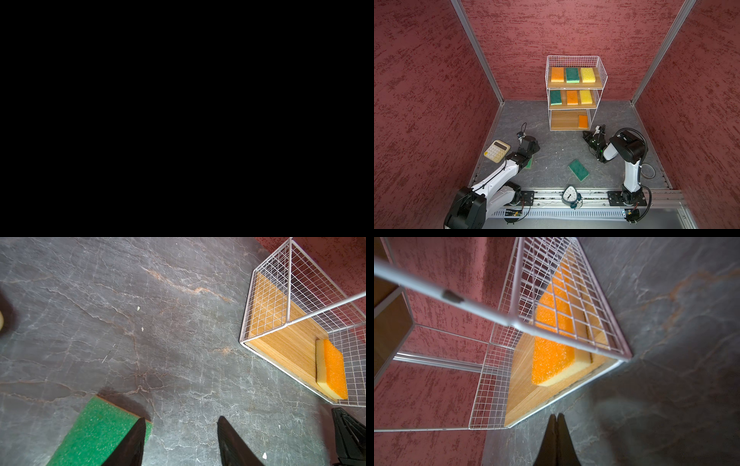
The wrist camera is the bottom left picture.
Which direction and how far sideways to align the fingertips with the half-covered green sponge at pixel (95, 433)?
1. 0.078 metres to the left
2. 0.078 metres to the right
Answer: 1.
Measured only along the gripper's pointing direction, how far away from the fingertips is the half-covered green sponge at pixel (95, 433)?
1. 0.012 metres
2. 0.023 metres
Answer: 1.
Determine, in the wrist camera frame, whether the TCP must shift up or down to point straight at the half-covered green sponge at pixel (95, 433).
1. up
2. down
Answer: 2.
